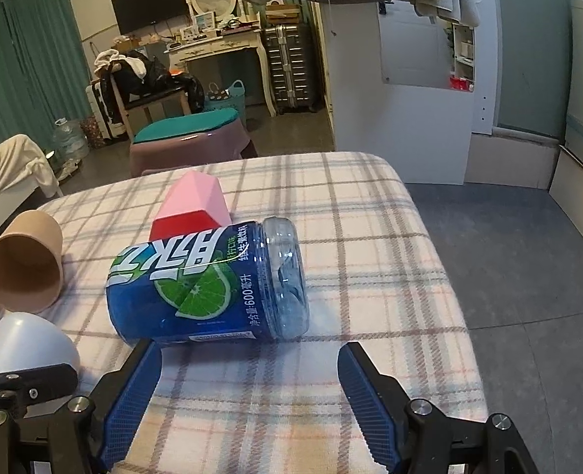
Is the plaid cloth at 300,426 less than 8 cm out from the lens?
No

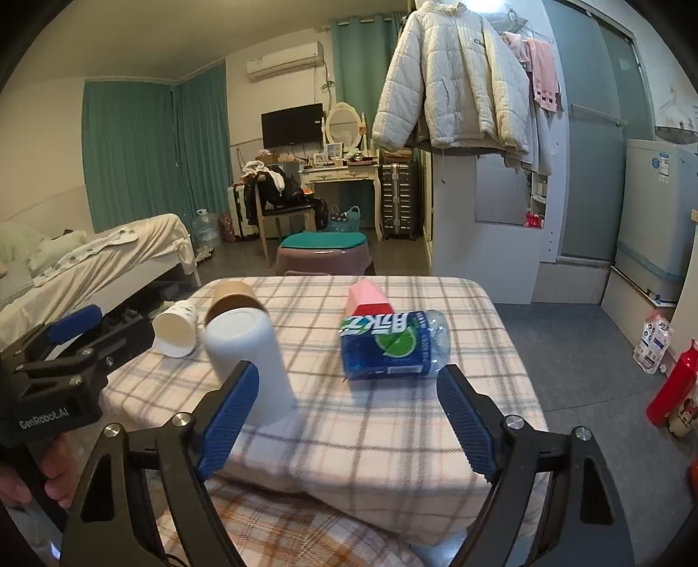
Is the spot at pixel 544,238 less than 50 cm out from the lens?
No

